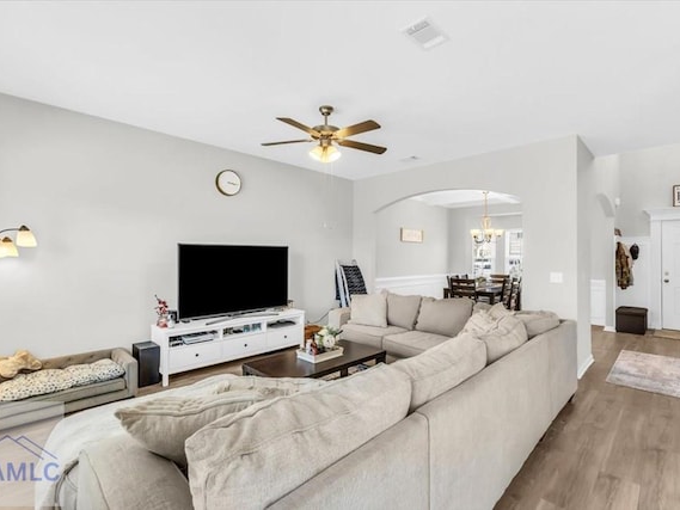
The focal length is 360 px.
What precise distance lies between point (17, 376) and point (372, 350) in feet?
9.98

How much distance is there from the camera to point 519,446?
2073 mm

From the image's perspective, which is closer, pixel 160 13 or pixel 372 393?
pixel 372 393

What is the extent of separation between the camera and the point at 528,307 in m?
4.21

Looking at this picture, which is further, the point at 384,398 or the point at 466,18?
the point at 466,18

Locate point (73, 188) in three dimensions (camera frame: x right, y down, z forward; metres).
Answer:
(-2.59, -0.65, 3.47)

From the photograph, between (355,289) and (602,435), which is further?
(355,289)

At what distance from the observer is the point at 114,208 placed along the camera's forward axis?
3.72 metres

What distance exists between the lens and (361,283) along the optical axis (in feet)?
19.7

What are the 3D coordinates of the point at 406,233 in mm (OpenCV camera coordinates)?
(1469, -470, 7847)

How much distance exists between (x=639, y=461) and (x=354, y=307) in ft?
9.76

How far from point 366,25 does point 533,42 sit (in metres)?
1.09

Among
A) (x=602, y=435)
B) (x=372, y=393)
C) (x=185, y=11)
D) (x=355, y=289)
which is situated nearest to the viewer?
(x=372, y=393)

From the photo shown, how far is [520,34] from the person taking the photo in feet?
7.21

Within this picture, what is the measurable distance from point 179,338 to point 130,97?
244 cm

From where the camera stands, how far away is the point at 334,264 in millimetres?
5972

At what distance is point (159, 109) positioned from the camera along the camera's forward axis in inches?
133

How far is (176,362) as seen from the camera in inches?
149

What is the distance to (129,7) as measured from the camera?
1.99m

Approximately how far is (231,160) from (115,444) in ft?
13.2

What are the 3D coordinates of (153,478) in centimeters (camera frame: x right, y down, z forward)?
(-52, 63, 100)

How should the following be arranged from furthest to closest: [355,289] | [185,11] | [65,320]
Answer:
[355,289]
[65,320]
[185,11]

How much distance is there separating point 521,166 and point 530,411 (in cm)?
306
